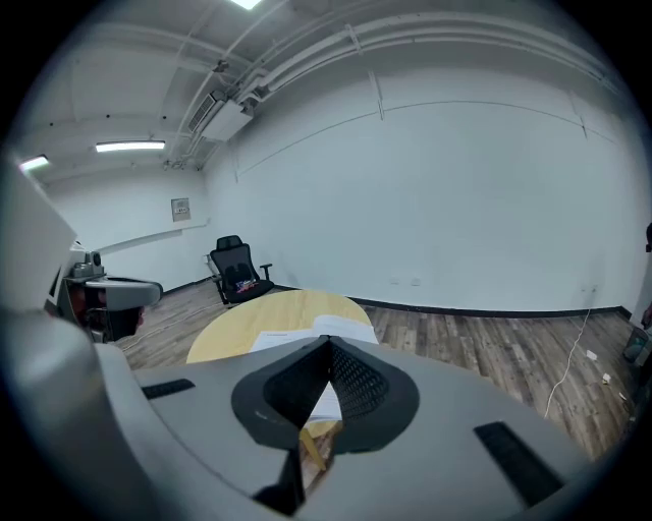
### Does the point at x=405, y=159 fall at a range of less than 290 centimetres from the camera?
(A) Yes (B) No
(A) Yes

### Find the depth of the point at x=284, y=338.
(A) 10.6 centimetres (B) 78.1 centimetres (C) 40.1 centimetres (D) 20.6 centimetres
(C) 40.1 centimetres

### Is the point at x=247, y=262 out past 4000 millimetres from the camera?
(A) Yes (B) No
(B) No

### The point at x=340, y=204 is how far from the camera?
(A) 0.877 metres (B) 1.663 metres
(B) 1.663 metres

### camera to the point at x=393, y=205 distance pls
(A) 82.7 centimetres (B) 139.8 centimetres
(B) 139.8 centimetres

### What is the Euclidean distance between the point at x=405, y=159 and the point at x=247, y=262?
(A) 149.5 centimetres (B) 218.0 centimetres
(B) 218.0 centimetres

